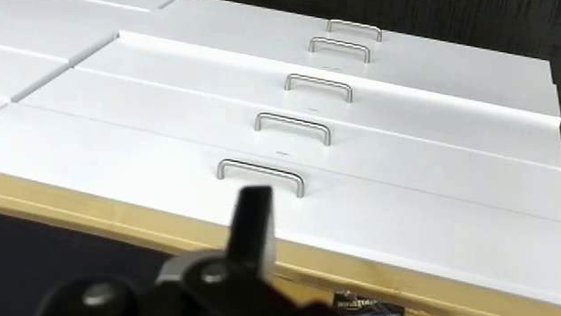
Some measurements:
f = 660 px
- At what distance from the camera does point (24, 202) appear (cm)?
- about 75.7 cm
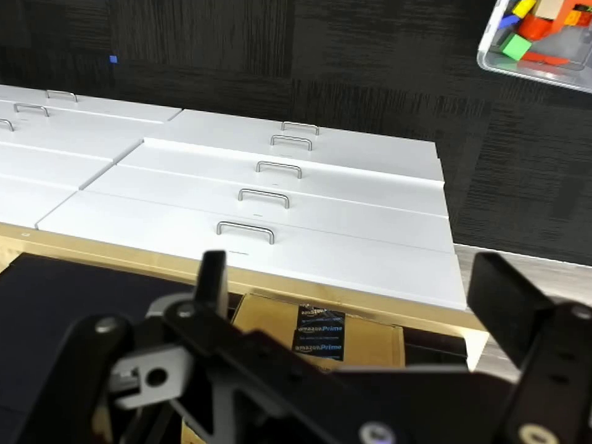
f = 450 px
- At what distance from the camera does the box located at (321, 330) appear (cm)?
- about 64.3 cm
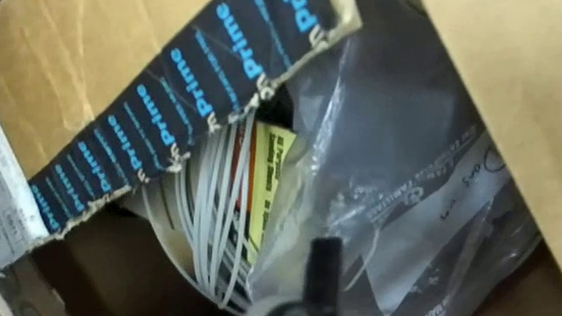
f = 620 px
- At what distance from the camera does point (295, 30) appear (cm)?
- about 19.4 cm
